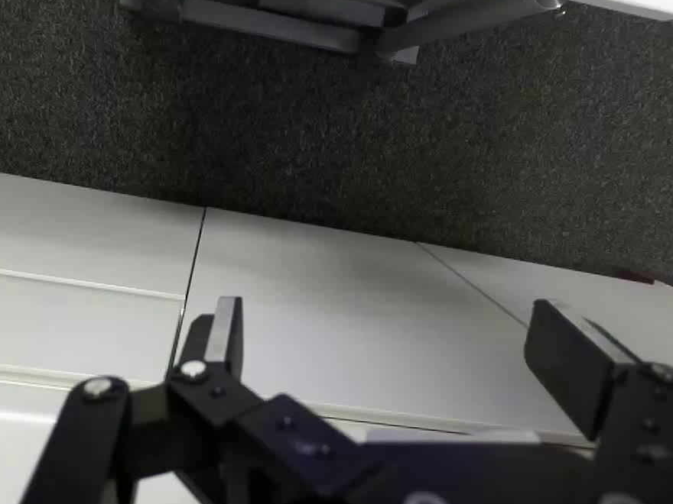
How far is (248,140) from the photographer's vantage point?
1145mm

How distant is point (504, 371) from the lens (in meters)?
0.566

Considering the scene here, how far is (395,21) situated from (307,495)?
1.044 metres

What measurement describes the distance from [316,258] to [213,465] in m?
0.769

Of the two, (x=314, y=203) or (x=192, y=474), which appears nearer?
(x=192, y=474)

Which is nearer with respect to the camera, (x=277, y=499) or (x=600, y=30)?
(x=277, y=499)

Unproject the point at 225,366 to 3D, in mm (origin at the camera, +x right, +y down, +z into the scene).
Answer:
(-24, 25, 122)

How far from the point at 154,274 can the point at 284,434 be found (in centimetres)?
58.0

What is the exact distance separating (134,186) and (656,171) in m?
1.126

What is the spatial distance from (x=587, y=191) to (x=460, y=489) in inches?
51.52

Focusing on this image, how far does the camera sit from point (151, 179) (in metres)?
1.138

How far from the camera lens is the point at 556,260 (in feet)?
4.291

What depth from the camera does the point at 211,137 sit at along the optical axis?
3.720 feet

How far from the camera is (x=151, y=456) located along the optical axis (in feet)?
0.363

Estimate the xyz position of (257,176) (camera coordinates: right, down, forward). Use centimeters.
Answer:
(-16.7, -15.8, 116.7)

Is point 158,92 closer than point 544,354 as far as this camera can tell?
No

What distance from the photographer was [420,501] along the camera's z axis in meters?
0.077

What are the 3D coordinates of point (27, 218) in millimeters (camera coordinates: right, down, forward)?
(-424, -46, 739)

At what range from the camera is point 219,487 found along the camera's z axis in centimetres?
10.9

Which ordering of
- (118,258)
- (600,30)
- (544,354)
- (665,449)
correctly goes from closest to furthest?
1. (665,449)
2. (544,354)
3. (118,258)
4. (600,30)

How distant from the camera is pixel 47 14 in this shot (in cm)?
103.5

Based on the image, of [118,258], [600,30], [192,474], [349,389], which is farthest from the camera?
[600,30]

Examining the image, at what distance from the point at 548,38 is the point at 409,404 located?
0.985 meters
